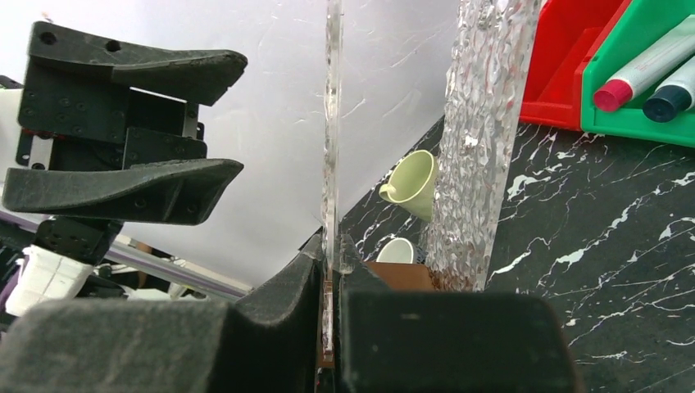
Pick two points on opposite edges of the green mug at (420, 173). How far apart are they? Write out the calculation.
True size ≈ 8.9 cm
Opposite edges: (403, 207), (431, 154)
Apparent size = √((431 - 403)² + (207 - 154)²) = 60 px
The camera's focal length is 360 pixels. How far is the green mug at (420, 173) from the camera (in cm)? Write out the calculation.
Distance = focal length · true size / apparent size = 360 · 8.9 / 60 = 53.4 cm
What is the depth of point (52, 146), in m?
0.205
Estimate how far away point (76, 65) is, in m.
0.200
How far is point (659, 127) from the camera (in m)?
0.329
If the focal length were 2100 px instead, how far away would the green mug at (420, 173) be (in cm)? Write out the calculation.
Distance = focal length · true size / apparent size = 2100 · 8.9 / 60 = 311.5 cm
